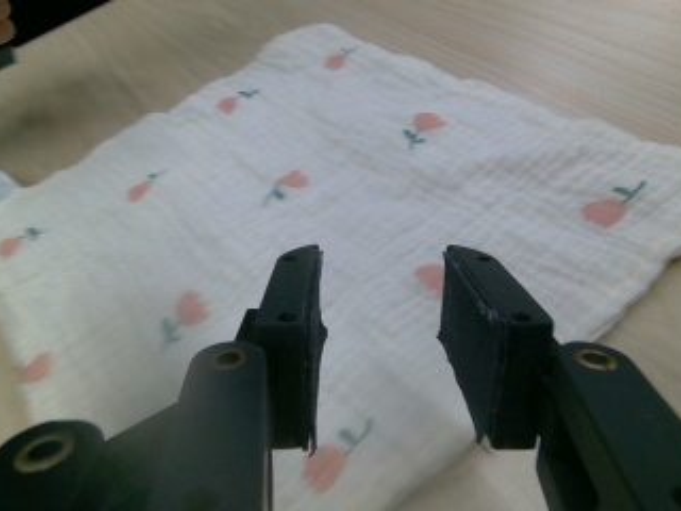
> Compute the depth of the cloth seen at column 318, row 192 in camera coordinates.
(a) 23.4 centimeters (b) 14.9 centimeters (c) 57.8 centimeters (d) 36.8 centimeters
a
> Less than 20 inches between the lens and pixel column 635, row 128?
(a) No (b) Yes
b
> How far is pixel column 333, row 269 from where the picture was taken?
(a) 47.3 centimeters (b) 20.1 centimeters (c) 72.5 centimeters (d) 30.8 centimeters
b
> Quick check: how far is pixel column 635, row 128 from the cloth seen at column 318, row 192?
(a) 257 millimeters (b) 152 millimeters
b
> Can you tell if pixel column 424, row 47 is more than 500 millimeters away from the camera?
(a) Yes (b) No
b
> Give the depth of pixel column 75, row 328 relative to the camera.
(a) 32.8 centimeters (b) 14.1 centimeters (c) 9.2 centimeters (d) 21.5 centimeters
d
